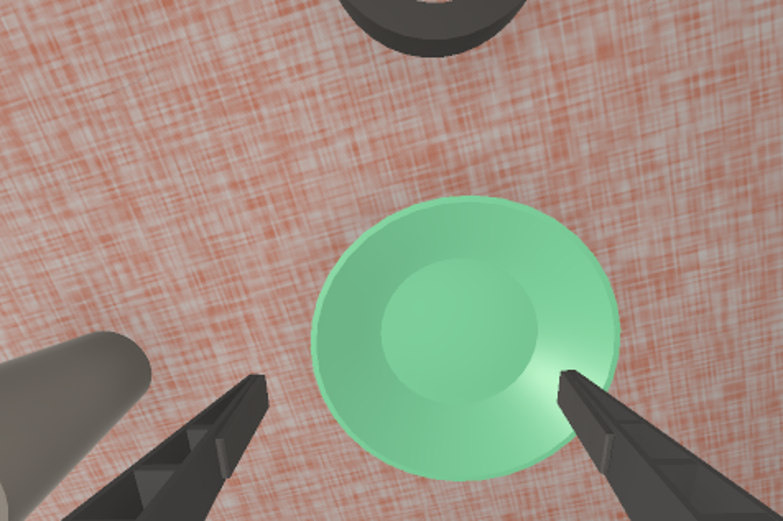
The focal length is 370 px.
1. gap between jaw tips and the cup? Use cm. No need to be exact.
16 cm.
2. Guess how far the plate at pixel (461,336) is from the lens. Use cm. No need to be exact.
21 cm.
3. quick check: the plate left or right of the tool tip
Right.
4. Which way should you move, and how far in each direction, so you point directly at the spot at pixel (252,58)? Use cm. No need to be exact.
Left: 8 cm, up: 11 cm.
5. Would the gripper still be short of the spot at pixel (252,58) after advancing 6.8 cm in the direction it points?
Yes.
